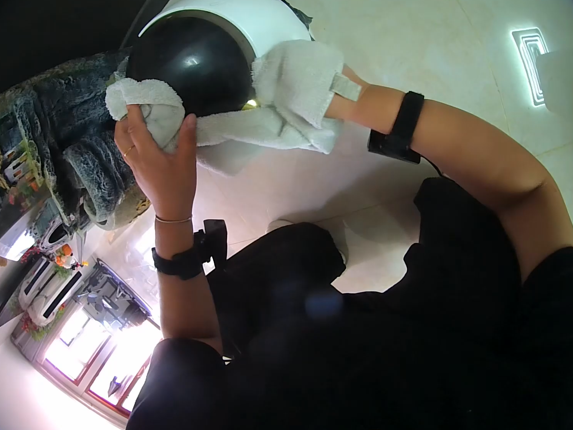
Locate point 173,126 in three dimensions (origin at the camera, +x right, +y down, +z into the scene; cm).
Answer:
(-12.2, -9.6, 22.2)

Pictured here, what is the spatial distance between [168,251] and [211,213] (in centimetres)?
63.3

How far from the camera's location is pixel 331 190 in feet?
1.98

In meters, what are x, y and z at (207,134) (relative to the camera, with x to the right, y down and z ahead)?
(-0.089, -0.090, 0.244)

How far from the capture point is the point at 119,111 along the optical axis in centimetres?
19.4

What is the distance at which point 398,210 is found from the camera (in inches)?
21.95

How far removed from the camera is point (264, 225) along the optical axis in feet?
2.53

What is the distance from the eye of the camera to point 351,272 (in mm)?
758

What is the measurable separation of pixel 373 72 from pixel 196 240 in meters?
0.42

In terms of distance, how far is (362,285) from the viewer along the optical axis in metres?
0.77

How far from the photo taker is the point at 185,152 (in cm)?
23.3

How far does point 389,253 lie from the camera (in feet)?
2.11

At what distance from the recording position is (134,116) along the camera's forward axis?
195 millimetres

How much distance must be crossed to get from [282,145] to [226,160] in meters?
0.08

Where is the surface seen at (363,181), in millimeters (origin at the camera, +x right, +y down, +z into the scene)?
(187, -80, 553)
